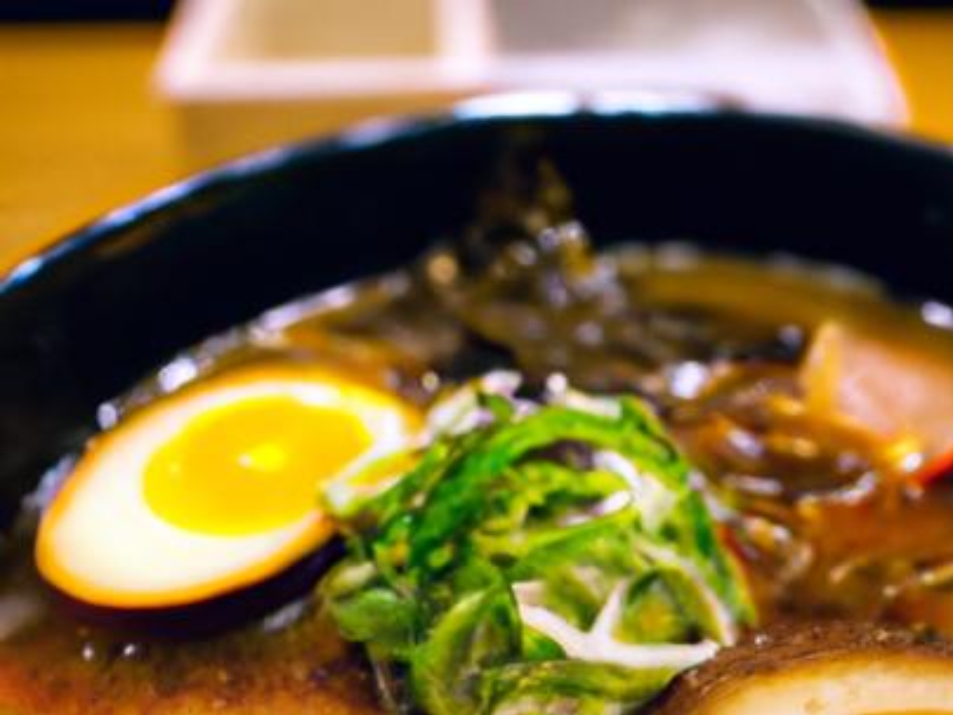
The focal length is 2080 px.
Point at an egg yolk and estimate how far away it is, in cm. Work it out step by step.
Location: (251, 466)
Edge pixels: (145, 496), (366, 430)
Apparent size = sqrt((366 - 145)**2 + (496 - 430)**2) = 231 px
Physical size ~ 3.2 cm
Distance = focal length * physical size / apparent size = 2080 * 3.2 / 231 = 28.8 cm
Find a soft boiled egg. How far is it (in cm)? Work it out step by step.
Location: (215, 487)
Edge pixels: (41, 572), (395, 397)
Apparent size = sqrt((395 - 41)**2 + (572 - 397)**2) = 395 px
Physical size ~ 5.4 cm
Distance = focal length * physical size / apparent size = 2080 * 5.4 / 395 = 28.4 cm
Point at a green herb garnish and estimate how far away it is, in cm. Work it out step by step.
Location: (536, 574)
Edge pixels: (324, 588), (734, 565)
Apparent size = sqrt((734 - 324)**2 + (588 - 565)**2) = 411 px
Physical size ~ 5.2 cm
Distance = focal length * physical size / apparent size = 2080 * 5.2 / 411 = 26.3 cm
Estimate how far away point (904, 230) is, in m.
0.34
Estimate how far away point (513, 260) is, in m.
0.34
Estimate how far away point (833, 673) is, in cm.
23.8
